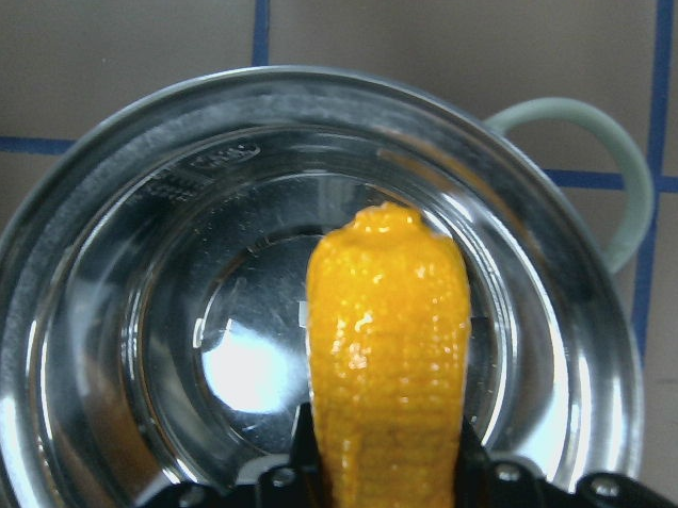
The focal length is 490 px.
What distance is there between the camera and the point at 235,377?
277 millimetres

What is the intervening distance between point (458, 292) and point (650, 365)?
0.785 feet

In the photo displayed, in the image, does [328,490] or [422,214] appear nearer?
[328,490]

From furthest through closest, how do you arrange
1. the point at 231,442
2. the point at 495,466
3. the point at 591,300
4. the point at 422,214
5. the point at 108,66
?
the point at 108,66 > the point at 231,442 > the point at 422,214 > the point at 591,300 > the point at 495,466

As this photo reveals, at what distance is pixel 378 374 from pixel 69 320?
0.479 feet

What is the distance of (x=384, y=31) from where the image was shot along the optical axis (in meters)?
0.295

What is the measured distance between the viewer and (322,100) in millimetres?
173

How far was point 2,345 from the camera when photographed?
0.590 ft

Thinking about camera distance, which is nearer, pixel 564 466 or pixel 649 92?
pixel 564 466

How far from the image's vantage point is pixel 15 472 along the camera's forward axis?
183 millimetres

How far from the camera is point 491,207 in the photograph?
0.606 feet

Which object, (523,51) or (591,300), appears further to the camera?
(523,51)

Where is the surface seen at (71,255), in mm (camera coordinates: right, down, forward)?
(-102, 0, 190)

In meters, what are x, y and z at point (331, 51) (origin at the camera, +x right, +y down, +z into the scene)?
(-0.005, -0.123, 0.298)

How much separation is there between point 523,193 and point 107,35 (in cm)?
27.3

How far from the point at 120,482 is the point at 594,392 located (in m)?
0.200

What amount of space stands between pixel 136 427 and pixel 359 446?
16.0 cm

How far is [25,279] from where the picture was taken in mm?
179

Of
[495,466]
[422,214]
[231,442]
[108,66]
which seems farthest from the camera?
[108,66]

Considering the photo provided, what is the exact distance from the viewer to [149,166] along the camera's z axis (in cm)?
18.7

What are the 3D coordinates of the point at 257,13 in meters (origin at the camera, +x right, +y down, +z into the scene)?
(-0.050, -0.147, 0.299)

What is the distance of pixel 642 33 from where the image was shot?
0.941 feet

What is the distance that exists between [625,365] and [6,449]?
224 mm
